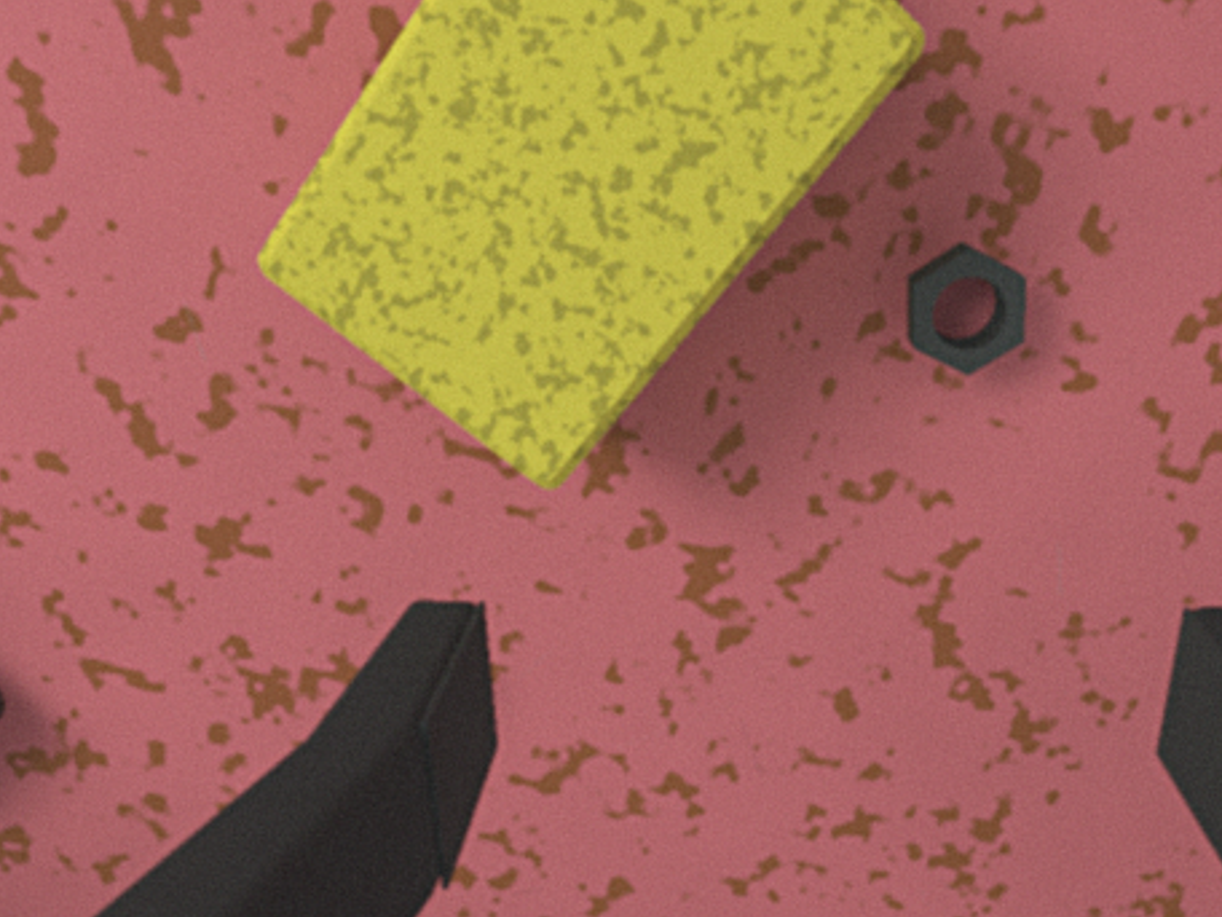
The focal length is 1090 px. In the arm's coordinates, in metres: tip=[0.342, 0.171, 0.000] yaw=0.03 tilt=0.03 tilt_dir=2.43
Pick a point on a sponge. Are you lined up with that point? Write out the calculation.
Sponge: pixel (585, 151)
Where the gripper would land: (799, 419)
Offset right in the picture ~ -0.034 m
Offset up in the picture ~ 0.050 m
Picture right, in the arm's axes = (cos(yaw), sin(yaw)) = (cos(0.03), sin(0.03)) = (1.000, 0.030)
Picture up, in the arm's axes = (-sin(yaw), cos(yaw)) = (-0.030, 1.000)
Move = offset right * picture right + offset up * picture up = -0.034 * (1.000, 0.030) + 0.050 * (-0.030, 1.000) = (-0.036, 0.049) m
Goal = tip + move = (0.342, 0.171) + (-0.036, 0.049) = (0.306, 0.220) m
Length of the move = sqrt((-0.036)**2 + 0.049**2) = 0.061 m
Lined up (within 0.02 m)? 0.061 >= 0.02, so no
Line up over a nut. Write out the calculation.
Nut: pixel (990, 333)
Where the gripper would land: (799, 419)
Offset right in the picture ~ 0.033 m
Offset up in the picture ~ 0.018 m
Picture right, in the arm's axes = (cos(yaw), sin(yaw)) = (cos(0.03), sin(0.03)) = (1.000, 0.030)
Picture up, in the arm's axes = (-sin(yaw), cos(yaw)) = (-0.030, 1.000)
Move = offset right * picture right + offset up * picture up = 0.033 * (1.000, 0.030) + 0.018 * (-0.030, 1.000) = (0.032, 0.019) m
Goal = tip + move = (0.342, 0.171) + (0.032, 0.019) = (0.374, 0.190) m
Length of the move = sqrt(0.032**2 + 0.019**2) = 0.037 m
Lined up already (within 0.02 m)? 0.037 >= 0.02, so no
